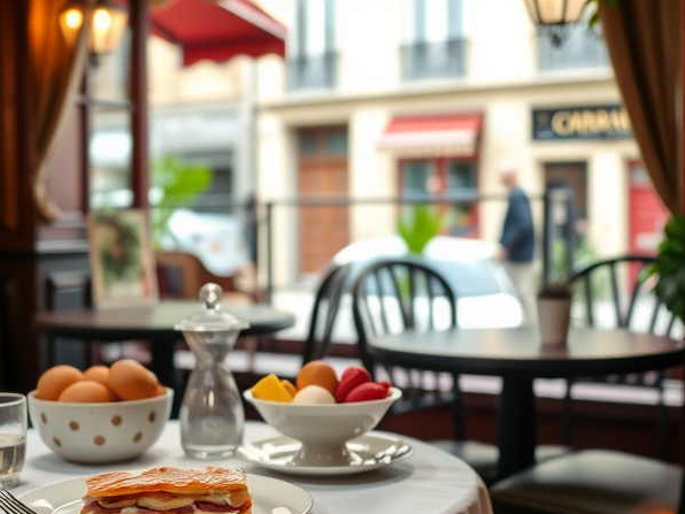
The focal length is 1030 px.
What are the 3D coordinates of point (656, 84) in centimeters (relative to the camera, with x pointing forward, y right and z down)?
(361, 107, -59)

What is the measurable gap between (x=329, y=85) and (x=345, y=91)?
1.19 feet

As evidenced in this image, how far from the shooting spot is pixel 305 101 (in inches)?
736

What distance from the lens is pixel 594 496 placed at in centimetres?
234

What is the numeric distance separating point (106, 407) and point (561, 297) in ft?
5.57

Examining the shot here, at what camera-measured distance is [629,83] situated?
11.9 feet

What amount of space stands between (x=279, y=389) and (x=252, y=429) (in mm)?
301

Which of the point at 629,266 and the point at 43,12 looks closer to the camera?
the point at 43,12

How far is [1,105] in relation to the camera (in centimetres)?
433

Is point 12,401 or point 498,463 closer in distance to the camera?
point 12,401

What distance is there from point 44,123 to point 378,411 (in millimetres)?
3386

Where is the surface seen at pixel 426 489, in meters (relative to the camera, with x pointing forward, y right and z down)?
(1.27, 0.10, 0.29)

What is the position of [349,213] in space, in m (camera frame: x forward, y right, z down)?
(17.63, 0.12, -0.75)

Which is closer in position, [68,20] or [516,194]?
[68,20]

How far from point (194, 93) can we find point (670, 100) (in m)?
17.4

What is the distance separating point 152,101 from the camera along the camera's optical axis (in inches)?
806

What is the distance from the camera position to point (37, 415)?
1.37m

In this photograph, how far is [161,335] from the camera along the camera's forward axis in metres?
3.16

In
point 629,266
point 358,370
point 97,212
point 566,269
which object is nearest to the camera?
point 358,370

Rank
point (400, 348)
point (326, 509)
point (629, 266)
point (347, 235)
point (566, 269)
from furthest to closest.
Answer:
point (347, 235), point (629, 266), point (566, 269), point (400, 348), point (326, 509)

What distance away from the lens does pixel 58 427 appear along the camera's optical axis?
135cm

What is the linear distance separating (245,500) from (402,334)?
6.62 ft

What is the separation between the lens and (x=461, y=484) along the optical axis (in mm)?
1301
